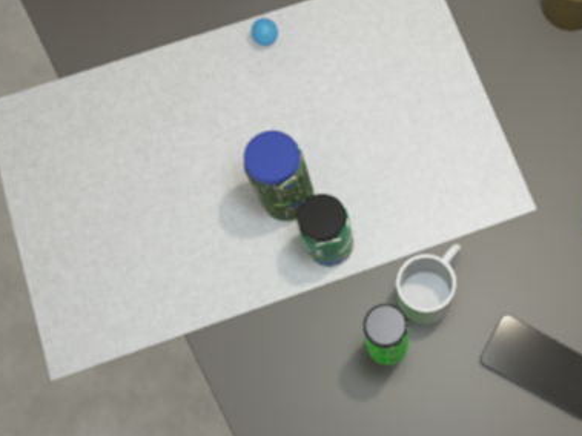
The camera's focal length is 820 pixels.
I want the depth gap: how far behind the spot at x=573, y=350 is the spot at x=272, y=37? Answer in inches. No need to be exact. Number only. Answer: 7
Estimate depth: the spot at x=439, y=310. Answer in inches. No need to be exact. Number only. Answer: 40
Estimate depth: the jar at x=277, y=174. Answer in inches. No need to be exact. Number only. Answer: 40
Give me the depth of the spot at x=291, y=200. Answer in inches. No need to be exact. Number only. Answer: 42
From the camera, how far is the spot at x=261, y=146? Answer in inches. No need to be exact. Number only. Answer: 40
